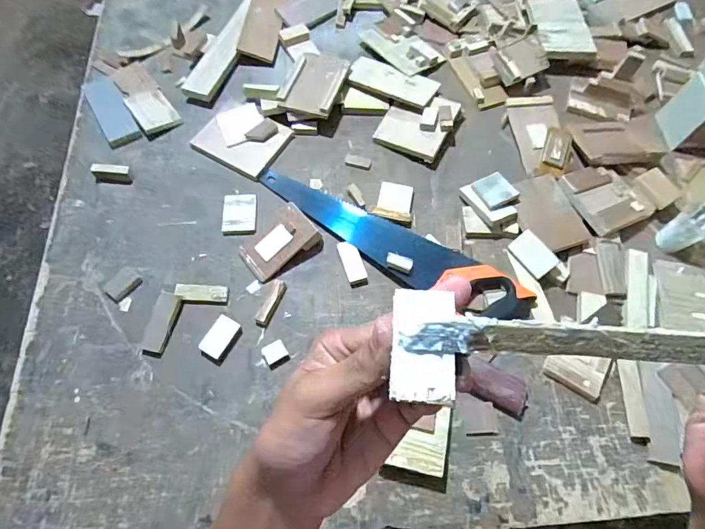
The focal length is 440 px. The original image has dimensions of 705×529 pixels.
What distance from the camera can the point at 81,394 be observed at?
0.677 metres

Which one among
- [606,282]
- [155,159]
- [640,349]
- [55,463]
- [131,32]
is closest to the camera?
[640,349]

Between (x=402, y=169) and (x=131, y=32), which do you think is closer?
(x=402, y=169)

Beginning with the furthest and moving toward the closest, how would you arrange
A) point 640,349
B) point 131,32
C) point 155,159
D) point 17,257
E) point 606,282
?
point 17,257 > point 131,32 > point 155,159 > point 606,282 > point 640,349

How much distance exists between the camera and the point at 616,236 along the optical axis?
79.6 centimetres

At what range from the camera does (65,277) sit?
759 millimetres

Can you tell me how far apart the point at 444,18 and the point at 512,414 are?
0.882 metres

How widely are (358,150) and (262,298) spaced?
0.367m

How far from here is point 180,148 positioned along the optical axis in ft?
2.891

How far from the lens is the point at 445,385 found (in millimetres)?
191

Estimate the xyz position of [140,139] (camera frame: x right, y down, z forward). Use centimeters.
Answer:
(-43.0, -25.4, 89.0)

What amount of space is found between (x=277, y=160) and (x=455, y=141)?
1.207 ft

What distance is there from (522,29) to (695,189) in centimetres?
51.0

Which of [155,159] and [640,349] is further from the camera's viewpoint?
[155,159]

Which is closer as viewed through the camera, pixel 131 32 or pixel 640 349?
pixel 640 349

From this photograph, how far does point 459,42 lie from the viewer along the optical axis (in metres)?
0.992

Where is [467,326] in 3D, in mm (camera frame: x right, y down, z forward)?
(50, 27, 191)

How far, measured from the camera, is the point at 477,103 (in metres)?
0.954

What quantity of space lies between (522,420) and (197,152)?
0.763 metres

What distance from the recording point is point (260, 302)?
740 mm

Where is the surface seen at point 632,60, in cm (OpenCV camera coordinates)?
(56.1, -40.9, 88.0)

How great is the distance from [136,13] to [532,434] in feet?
3.962

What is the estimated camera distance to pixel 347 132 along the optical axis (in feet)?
2.978
